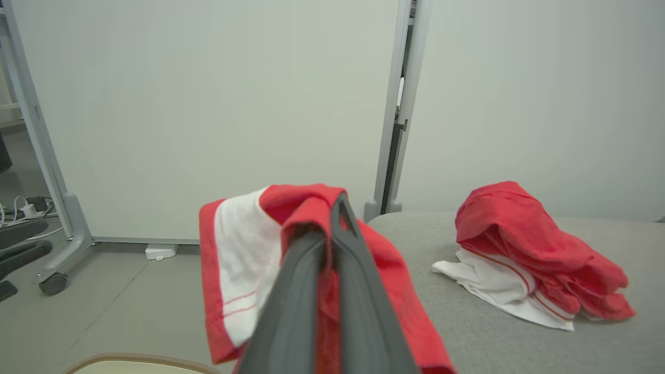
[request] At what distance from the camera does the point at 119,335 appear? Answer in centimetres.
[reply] 59.3cm
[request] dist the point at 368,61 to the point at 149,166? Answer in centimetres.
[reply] 67.9cm
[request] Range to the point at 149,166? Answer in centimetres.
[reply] 72.7cm
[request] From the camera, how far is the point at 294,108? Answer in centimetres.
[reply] 68.1cm
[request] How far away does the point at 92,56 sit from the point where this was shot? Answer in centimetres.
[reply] 60.4cm
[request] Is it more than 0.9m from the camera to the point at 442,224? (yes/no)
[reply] no
